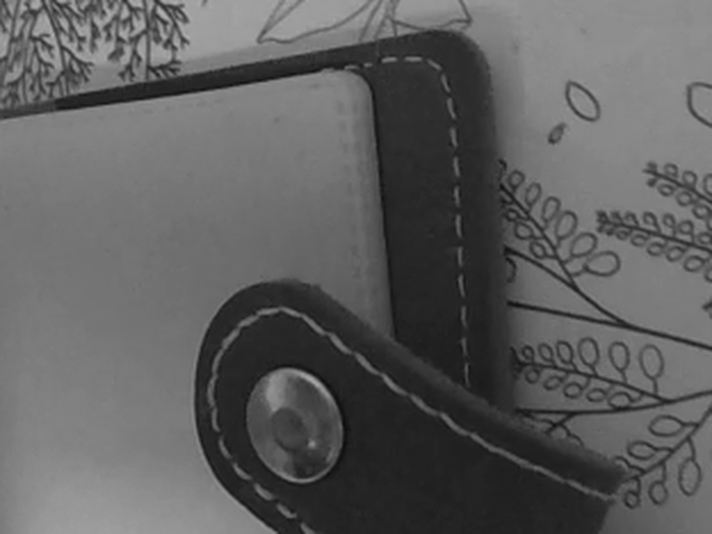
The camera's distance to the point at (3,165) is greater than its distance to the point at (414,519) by 3.6 cm.
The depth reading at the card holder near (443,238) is 8.7 cm.
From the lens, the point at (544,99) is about 8.7 cm away.
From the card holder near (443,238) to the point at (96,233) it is 4.0 cm.
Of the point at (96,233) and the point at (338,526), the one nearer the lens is the point at (338,526).
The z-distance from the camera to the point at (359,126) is 9.0 cm.
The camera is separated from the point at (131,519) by 10.4 cm.
